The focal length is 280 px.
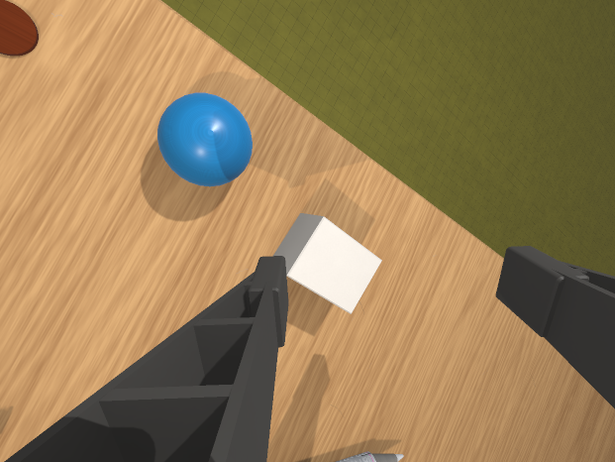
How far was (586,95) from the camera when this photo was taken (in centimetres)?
188.0

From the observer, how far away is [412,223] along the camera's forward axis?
7.98 inches

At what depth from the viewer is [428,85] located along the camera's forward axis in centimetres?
134.5

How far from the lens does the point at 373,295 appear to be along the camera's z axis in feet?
0.644

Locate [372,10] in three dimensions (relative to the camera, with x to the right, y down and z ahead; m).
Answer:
(0.281, -0.951, 1.184)

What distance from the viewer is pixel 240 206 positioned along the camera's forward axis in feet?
0.502

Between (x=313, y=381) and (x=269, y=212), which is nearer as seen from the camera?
(x=269, y=212)

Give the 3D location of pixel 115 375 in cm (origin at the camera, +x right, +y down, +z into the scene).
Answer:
(-9.6, 7.2, 13.9)

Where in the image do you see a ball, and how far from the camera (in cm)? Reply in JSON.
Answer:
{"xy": [205, 139], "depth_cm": 10.6}

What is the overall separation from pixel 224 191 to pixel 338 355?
5.20 inches

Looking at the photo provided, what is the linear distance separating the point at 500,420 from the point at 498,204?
1.708m

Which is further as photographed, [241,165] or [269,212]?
[269,212]

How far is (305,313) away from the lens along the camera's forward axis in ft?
0.579

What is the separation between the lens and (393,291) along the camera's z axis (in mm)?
203

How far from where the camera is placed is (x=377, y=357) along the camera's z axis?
20.4cm

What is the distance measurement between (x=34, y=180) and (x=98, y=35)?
69 mm

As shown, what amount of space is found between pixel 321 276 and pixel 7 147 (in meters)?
0.145

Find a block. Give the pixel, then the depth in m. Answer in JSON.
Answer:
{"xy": [328, 261], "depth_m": 0.141}

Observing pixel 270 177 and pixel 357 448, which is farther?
pixel 357 448

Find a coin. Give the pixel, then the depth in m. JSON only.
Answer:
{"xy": [12, 29], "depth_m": 0.109}
